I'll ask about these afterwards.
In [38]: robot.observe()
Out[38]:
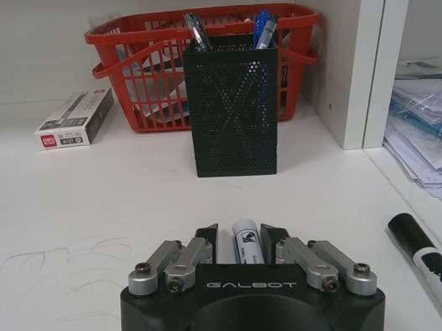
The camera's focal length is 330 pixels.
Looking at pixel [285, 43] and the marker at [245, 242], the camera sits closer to the marker at [245, 242].
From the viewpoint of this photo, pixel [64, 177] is three hundred twenty millimetres away.
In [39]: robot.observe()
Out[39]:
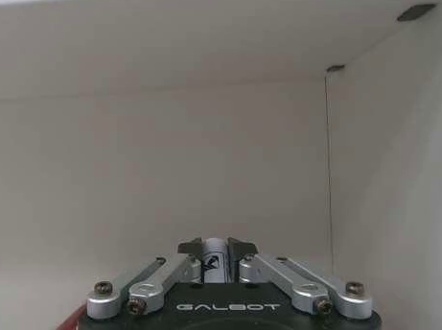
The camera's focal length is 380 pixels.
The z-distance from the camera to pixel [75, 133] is three hundred seventy-five millimetres.
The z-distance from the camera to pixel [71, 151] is three hundred seventy-six millimetres.
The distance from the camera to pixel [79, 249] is three hundred eighty-two millimetres.
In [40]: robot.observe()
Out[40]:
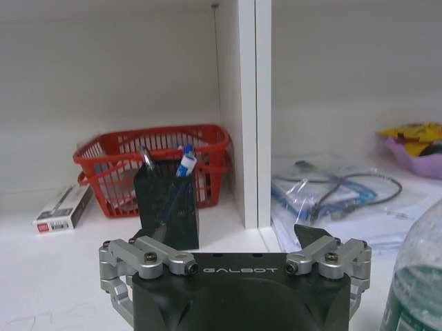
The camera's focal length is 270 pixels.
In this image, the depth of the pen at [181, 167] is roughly three hundred twenty-eight millimetres.
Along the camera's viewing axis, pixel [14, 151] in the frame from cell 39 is three hundred seventy-six millimetres out.
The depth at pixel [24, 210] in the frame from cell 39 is three hundred eighty millimetres.
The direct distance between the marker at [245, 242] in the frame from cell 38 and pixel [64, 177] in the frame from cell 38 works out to two hundred six millimetres.
